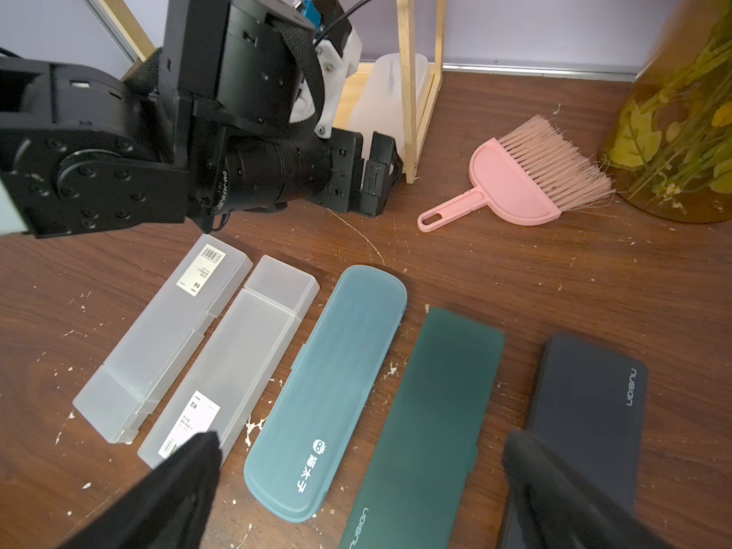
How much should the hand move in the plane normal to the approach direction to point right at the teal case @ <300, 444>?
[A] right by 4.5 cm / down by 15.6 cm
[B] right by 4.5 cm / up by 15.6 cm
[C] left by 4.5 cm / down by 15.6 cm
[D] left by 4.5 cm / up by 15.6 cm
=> C
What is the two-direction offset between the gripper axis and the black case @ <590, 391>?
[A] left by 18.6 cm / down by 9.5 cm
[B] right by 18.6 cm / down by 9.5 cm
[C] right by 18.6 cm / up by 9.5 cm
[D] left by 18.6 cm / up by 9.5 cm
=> B
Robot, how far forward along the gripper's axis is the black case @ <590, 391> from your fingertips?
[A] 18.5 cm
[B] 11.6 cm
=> B
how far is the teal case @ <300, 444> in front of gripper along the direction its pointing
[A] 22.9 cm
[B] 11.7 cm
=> B
